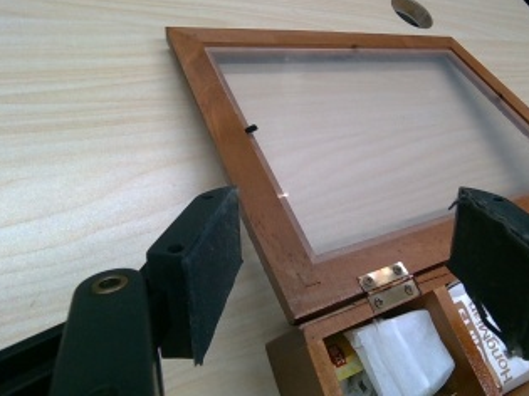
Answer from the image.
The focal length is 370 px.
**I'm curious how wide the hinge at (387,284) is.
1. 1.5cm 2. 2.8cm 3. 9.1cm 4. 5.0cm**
1.

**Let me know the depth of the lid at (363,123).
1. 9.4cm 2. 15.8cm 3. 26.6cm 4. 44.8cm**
3.

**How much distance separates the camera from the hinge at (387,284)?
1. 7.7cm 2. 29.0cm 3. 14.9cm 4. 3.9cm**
3.

